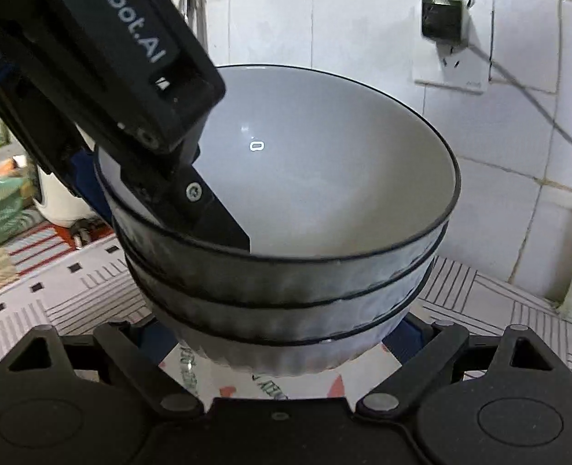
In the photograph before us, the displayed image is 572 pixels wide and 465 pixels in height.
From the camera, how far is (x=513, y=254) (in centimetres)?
33.6

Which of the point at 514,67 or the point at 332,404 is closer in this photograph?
the point at 332,404

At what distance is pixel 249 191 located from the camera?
14.7cm

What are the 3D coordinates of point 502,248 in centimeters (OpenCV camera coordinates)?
(25.6, 2.0, 34.3)

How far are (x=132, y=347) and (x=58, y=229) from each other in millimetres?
487

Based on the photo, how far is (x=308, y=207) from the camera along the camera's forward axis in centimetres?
14.4

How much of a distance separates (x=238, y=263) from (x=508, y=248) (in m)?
0.386

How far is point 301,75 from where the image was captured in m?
0.138

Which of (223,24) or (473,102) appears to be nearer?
(473,102)

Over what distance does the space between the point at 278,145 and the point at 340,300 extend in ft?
0.311

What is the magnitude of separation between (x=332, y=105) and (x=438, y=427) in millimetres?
128

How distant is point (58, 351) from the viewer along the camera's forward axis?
0.066 m

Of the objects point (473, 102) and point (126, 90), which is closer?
point (126, 90)

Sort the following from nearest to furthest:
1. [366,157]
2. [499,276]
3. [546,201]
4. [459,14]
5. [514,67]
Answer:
[366,157], [459,14], [514,67], [546,201], [499,276]

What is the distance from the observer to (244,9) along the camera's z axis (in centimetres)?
42.3

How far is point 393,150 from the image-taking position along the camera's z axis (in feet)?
0.410

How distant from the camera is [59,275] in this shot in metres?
0.342

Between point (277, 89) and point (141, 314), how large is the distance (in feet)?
0.829

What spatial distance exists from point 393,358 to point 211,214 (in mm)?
189

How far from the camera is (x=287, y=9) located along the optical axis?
0.386 metres

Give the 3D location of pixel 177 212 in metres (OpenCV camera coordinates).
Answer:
(-0.031, -0.006, 0.094)

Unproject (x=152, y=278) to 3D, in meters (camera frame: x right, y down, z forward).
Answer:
(-0.032, 0.011, 0.077)

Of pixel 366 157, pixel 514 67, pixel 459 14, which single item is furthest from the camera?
pixel 514 67
